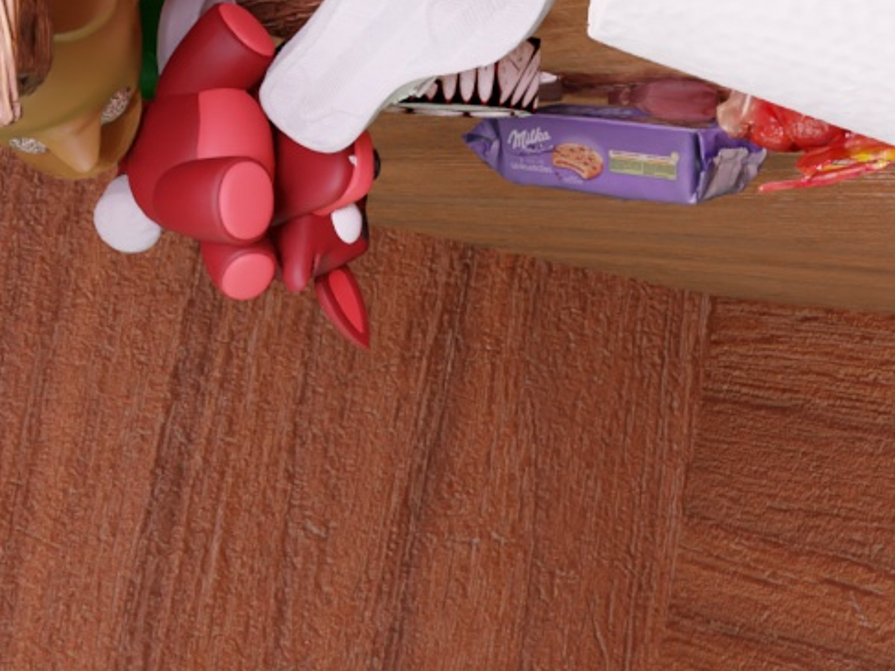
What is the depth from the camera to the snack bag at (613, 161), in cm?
122.7
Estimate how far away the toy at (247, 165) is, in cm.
102.2
